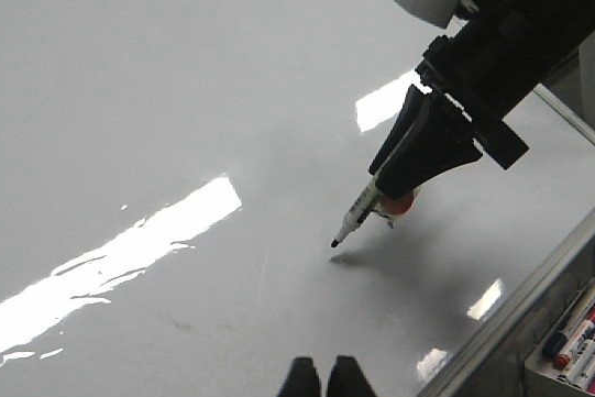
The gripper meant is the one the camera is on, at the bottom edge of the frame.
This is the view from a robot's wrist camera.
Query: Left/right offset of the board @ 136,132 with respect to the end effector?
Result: Left: 140mm.
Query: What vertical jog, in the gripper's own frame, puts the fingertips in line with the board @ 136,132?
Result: Up: 3mm.
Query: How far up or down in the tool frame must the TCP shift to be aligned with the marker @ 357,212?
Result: Down: 47mm.
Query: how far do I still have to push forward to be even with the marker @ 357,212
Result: 282mm.
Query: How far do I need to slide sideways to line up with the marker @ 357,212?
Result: Right: 30mm.
